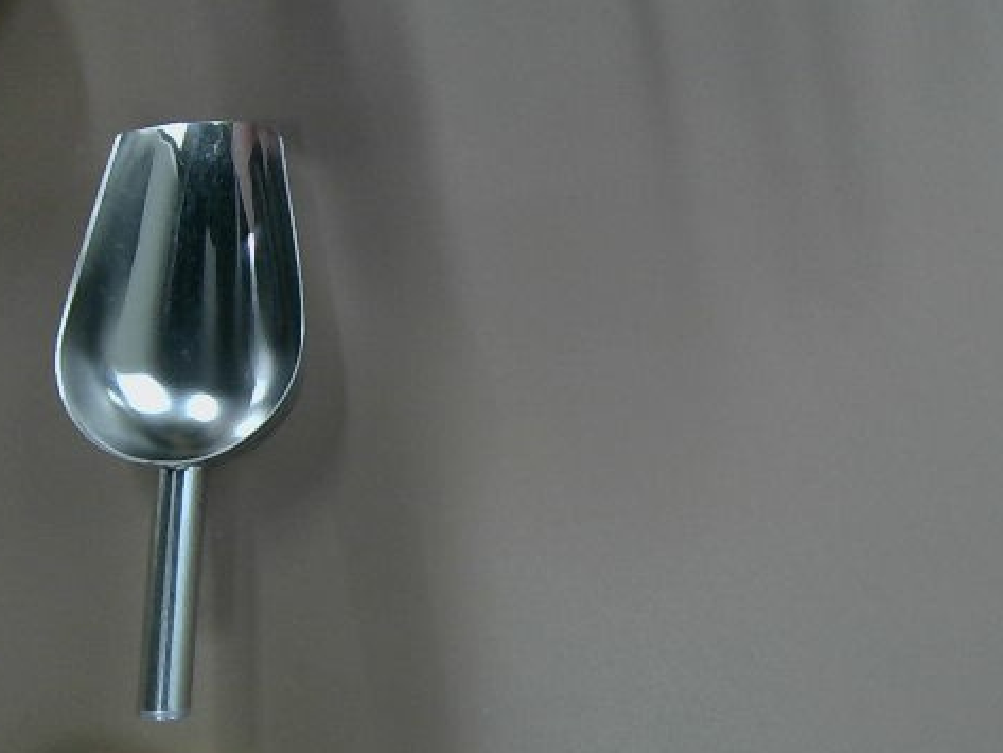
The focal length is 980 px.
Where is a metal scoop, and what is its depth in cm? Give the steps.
Position in the image: (183, 310)
Edges: (58, 385), (255, 435)
Size in the image = √((255 - 58)² + (435 - 385)²) = 203 px
Real size ≈ 7.7 cm
Distance from the camera = focal length × real size / size in the image = 980 × 7.7 / 203 = 37.2 cm
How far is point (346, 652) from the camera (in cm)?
42.1
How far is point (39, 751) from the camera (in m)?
0.425
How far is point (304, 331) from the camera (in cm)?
39.2
